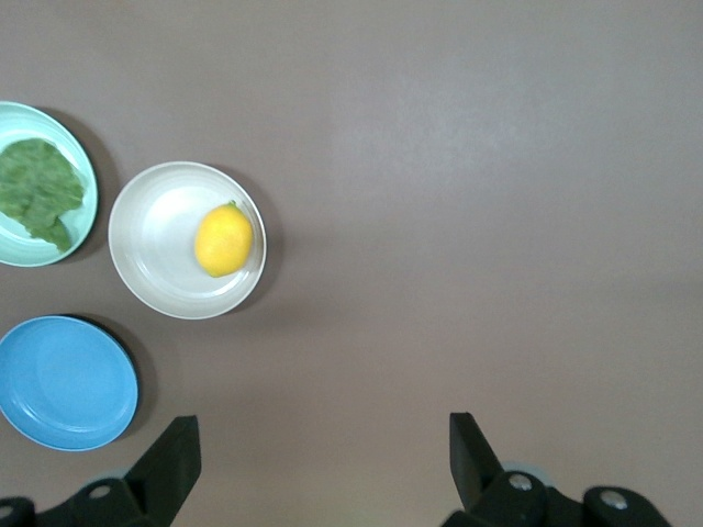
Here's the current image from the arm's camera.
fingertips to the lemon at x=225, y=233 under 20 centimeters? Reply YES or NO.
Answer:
NO
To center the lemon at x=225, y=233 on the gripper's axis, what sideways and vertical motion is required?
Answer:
13.3 centimeters to the left, then 5.9 centimeters up
